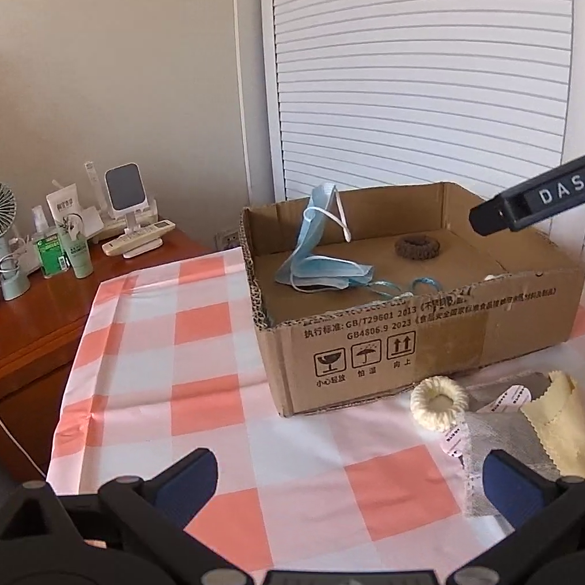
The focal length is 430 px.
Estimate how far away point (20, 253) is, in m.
0.598
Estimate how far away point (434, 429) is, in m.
0.273
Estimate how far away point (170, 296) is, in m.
0.432
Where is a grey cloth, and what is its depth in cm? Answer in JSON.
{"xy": [506, 431], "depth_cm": 24.3}
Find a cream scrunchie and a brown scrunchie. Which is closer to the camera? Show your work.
Cream scrunchie: at (433, 418), depth ≈ 27.1 cm
Brown scrunchie: at (411, 246), depth ≈ 43.6 cm
Comparison: 27.1 < 43.6
Answer: cream scrunchie
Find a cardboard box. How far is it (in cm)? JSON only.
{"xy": [333, 348], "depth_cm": 26.5}
